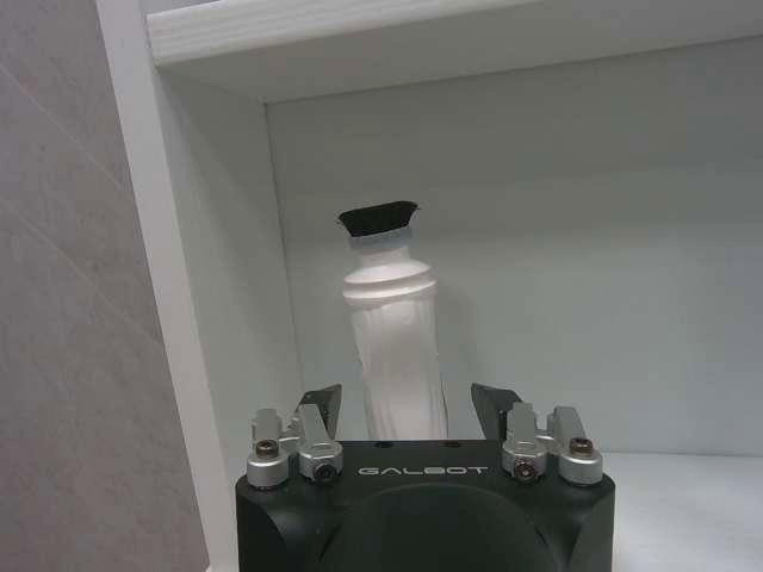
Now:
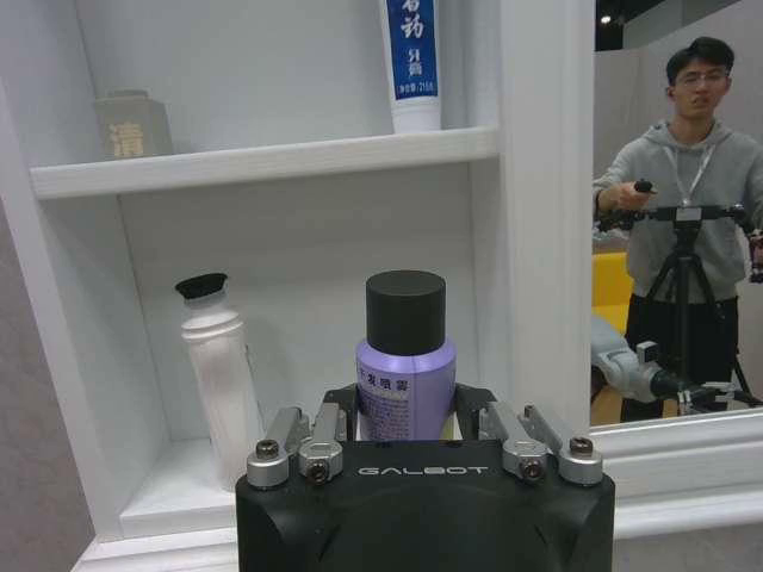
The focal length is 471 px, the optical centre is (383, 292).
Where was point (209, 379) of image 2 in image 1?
[379, 367]
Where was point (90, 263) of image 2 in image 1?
[223, 184]
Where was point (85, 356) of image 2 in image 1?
[207, 315]
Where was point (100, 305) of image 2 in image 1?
[233, 246]
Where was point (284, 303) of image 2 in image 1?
[481, 265]
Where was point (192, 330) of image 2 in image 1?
[360, 286]
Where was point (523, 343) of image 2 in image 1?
out of view
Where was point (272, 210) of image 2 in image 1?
[476, 121]
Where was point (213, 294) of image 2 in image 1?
[395, 232]
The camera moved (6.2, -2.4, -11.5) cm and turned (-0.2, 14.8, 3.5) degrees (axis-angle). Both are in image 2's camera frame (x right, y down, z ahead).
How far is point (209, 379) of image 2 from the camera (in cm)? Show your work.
Same point in image 1: (379, 367)
Lens distortion: small
With the camera's turn undone = (379, 367) rotated by (0.2, -14.8, -3.5) degrees = (259, 372)
Disparity in x = 259 − 209 = 50 px
Pixels from centre = 259 − 383 = -124 px
Depth = (focal length × move right − pixels from centre × move ahead) / disparity = (471 × 6.2 − (-124) × (-11.5)) / 50 = (2920.2 − 1426) / 50 = 1494.2 / 50 = 29.9 cm
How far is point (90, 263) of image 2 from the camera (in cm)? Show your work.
Same point in image 1: (223, 184)
Lens distortion: small
With the camera's turn undone = (223, 184) rotated by (0.2, -14.8, -3.5) degrees = (63, 183)
Disparity in y = 183 − 263 = -80 px
Pixels from centre = 183 − 292 = -109 px
Depth = (focal length × move down − pixels from centre × move ahead) / disparity = (471 × (-2.4) − (-109) × (-11.5)) / (-80) = (-1130.4 − 1253.5) / (-80) = -2383.9 / (-80) = 29.8 cm
